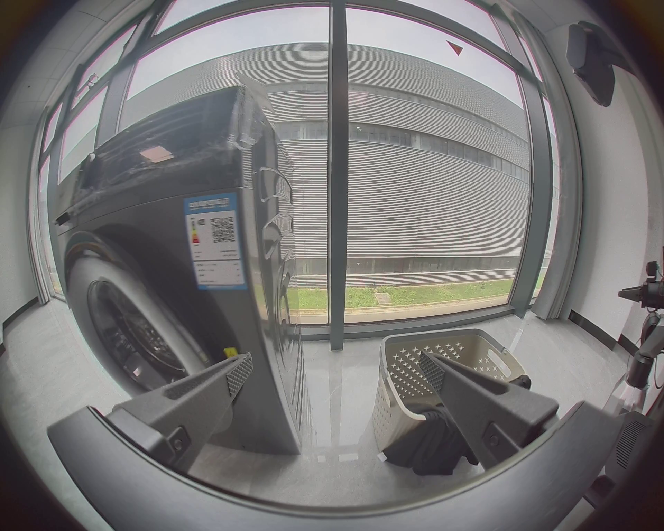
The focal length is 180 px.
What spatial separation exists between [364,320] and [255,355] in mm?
861

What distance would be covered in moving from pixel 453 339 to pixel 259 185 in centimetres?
64.5

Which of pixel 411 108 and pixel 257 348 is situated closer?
pixel 257 348

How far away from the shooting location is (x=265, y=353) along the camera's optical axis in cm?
23.1

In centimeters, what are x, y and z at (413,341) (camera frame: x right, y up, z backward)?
(24.2, -22.3, -47.6)

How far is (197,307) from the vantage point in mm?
198

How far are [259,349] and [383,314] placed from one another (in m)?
0.896

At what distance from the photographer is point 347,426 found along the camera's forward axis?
1.621 feet

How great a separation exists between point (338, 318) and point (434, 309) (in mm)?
665

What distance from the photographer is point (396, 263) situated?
91.5 centimetres

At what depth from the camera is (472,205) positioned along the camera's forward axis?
2.734 feet

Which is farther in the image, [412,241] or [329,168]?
[412,241]

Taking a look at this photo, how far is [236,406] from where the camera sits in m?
0.272

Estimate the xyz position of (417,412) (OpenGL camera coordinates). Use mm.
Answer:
(163, -279, -259)

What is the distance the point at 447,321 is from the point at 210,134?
1.303m

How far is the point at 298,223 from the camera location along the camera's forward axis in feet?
2.644

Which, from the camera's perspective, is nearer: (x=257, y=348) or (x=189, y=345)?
(x=189, y=345)

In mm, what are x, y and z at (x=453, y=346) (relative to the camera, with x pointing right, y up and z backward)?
(398, -265, -484)

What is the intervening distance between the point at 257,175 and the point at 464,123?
1.166 m

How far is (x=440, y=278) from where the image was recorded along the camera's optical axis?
96.4cm

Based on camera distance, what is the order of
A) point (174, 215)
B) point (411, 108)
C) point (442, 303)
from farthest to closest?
point (442, 303) → point (411, 108) → point (174, 215)

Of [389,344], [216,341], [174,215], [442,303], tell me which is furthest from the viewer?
[442,303]

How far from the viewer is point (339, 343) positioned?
2.833 feet
